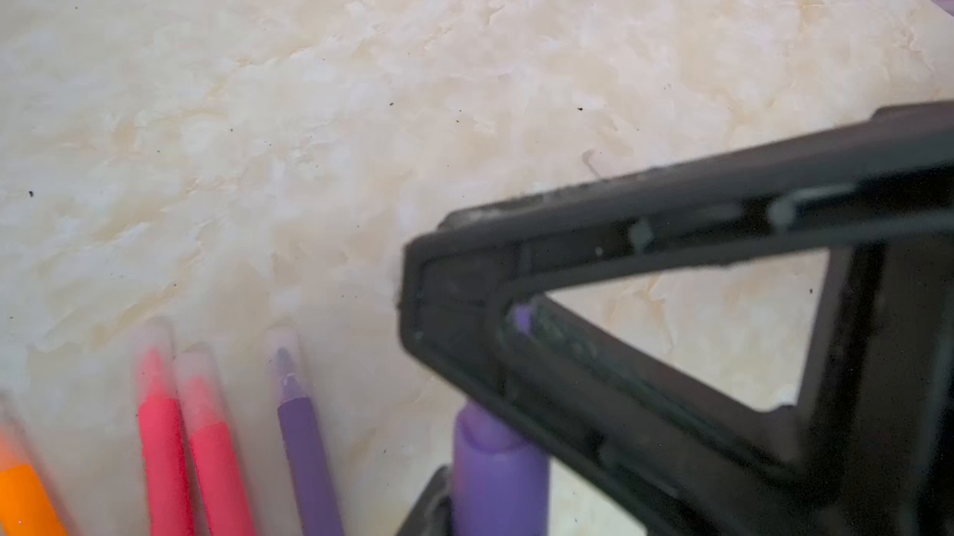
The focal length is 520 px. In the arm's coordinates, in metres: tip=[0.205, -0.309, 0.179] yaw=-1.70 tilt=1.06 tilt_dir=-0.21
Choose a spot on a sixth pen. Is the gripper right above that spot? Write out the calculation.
Sixth pen: at (501, 505)
Where the gripper would land: (548, 497)
Error right in the picture ≈ -0.010 m
Error up in the picture ≈ -0.002 m
Picture right, in the arm's axes = (cos(yaw), sin(yaw)) = (cos(-1.70), sin(-1.70)) = (-0.129, -0.992)
Picture up, in the arm's axes = (-sin(yaw), cos(yaw)) = (0.992, -0.129)
Move = error right · picture right + error up · picture up = -0.010 · (-0.129, -0.992) + (-0.002) · (0.992, -0.129) = (-0.001, 0.010) m
Goal = tip + move = (0.205, -0.309) + (-0.001, 0.010) = (0.204, -0.299) m
Distance to move = √((-0.001)² + 0.010²) = 0.010 m
Lined up (within 0.02 m)? 0.010 < 0.02, so yes
